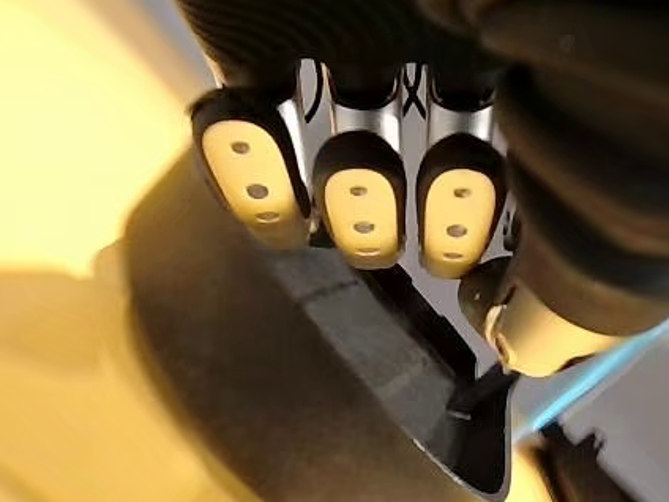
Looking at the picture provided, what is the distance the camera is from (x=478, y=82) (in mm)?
101

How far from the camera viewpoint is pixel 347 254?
129mm

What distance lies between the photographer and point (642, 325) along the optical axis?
6.9 centimetres

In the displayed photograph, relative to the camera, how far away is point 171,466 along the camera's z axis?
0.12m

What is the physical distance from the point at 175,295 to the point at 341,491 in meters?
0.07

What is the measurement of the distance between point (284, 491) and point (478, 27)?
0.12 meters

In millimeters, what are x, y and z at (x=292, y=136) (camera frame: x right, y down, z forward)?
(-8, -24, 108)

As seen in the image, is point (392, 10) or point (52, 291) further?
point (52, 291)

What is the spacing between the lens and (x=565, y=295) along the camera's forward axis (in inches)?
2.83

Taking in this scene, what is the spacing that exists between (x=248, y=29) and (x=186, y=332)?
0.09 metres

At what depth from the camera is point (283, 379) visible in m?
0.13

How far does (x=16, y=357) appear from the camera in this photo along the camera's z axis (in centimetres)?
11.4

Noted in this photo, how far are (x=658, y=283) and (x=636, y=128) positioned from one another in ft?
0.07

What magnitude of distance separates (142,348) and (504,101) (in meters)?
0.12

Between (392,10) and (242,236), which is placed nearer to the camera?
(392,10)

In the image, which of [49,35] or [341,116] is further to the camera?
[49,35]

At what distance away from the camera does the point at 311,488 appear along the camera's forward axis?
0.12 m

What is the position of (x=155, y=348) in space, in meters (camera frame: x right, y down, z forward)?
(-0.049, 0.028, 0.142)

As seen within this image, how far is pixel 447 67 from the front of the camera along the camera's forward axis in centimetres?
9.0

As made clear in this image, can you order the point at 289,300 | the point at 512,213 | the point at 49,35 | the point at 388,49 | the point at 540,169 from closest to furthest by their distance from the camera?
the point at 540,169 → the point at 388,49 → the point at 512,213 → the point at 289,300 → the point at 49,35

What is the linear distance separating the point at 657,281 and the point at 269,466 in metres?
0.10

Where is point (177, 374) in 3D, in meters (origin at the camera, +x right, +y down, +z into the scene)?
(-0.042, 0.034, 0.137)

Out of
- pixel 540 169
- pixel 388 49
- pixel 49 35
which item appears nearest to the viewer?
pixel 540 169
